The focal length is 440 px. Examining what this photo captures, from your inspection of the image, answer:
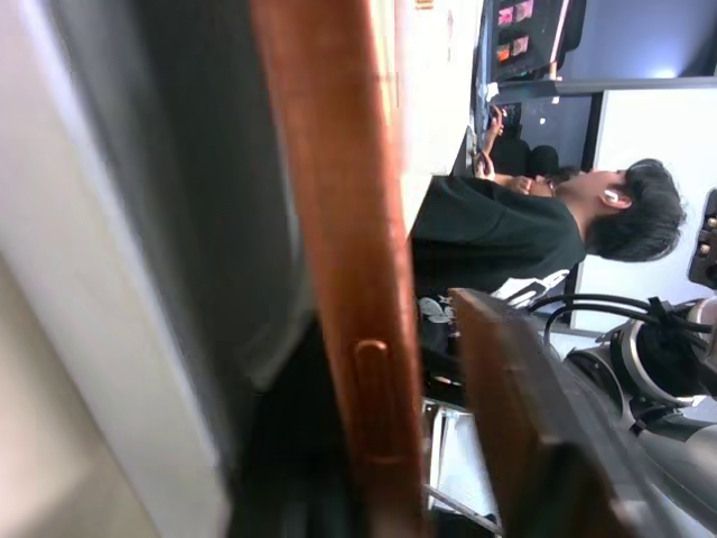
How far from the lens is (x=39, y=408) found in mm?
64

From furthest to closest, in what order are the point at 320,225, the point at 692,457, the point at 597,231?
1. the point at 597,231
2. the point at 692,457
3. the point at 320,225

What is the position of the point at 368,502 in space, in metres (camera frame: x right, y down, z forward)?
(0.001, 0.033, 0.062)

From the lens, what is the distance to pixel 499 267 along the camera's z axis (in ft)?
3.04

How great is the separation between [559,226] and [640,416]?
2.069 feet

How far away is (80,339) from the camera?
62 millimetres

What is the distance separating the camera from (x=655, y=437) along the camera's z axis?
0.32m

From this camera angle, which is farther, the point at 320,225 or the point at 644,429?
the point at 644,429

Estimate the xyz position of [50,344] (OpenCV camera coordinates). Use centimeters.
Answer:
(-4.4, 1.1, 6.3)

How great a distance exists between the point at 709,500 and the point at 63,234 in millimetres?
400

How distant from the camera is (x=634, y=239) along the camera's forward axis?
929 millimetres

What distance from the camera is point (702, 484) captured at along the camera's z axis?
299 millimetres

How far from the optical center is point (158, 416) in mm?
66

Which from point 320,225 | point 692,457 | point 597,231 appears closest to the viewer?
point 320,225

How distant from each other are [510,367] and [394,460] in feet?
0.07

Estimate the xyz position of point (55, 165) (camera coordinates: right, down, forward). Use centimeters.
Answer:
(-3.6, -1.3, 5.2)

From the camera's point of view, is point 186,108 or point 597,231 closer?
point 186,108

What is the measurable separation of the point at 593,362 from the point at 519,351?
1.064ft

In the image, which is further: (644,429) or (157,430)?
(644,429)

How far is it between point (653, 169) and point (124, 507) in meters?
1.14

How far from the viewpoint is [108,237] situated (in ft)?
0.18

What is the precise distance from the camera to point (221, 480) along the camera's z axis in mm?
69

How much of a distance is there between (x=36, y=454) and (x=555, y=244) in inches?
37.46
